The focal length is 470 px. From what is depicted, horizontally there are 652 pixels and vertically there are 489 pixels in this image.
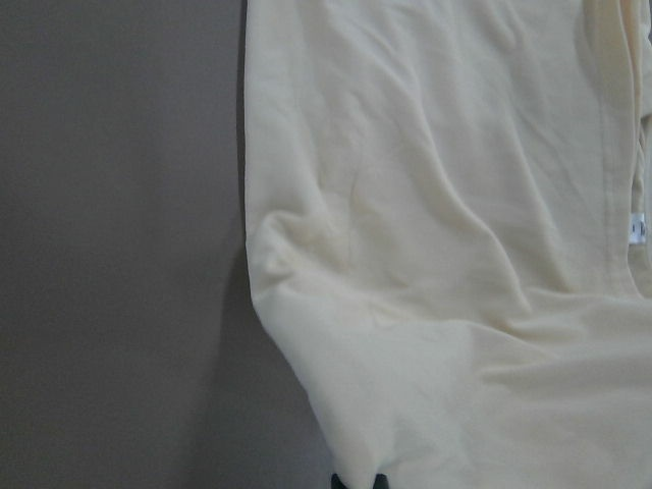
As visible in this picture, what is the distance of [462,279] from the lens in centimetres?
29.2

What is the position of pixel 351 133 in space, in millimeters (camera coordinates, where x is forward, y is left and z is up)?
(273, -15, 65)

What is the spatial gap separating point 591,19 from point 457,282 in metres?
0.23

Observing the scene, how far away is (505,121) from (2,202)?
0.29 m

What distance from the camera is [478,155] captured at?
12.01 inches

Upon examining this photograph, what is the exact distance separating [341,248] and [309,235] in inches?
0.82

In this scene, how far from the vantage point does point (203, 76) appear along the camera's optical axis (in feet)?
0.82

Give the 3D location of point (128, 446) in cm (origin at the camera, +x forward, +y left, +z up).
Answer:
(23.3, 9.7, -9.8)

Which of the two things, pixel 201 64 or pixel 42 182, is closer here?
pixel 42 182

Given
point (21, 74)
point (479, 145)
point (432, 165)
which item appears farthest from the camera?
point (479, 145)

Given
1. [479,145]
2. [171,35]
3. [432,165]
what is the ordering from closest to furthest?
[171,35] → [432,165] → [479,145]

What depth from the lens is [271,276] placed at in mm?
237

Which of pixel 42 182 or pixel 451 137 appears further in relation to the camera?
pixel 451 137

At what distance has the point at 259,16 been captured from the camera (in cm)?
26.2

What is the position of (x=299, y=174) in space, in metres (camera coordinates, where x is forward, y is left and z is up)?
(0.259, 0.015, 0.040)

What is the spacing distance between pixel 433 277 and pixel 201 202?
0.466 ft

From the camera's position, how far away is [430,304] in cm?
28.3

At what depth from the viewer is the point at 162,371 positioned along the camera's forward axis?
239 millimetres

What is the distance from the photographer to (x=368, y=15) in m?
0.28

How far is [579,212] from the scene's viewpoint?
33.3 centimetres

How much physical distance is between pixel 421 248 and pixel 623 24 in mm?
234

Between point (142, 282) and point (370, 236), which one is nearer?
point (142, 282)

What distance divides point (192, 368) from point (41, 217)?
0.337ft
